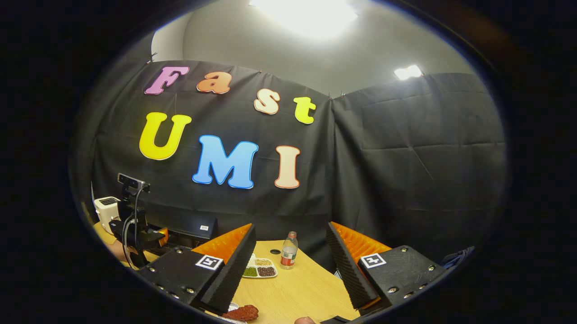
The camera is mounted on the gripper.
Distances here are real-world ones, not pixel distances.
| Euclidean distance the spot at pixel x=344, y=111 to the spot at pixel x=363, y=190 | 71.4 cm |
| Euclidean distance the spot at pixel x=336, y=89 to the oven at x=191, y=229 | 160.4 cm |
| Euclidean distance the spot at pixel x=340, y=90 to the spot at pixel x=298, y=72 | 46.7 cm |
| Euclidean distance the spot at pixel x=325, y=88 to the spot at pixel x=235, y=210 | 137.6 cm |
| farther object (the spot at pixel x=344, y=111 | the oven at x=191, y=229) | The spot at pixel x=344, y=111 |
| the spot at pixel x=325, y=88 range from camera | 119.9 cm |
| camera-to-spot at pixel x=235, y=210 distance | 73.4 cm |
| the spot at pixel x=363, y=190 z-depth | 87.6 cm |
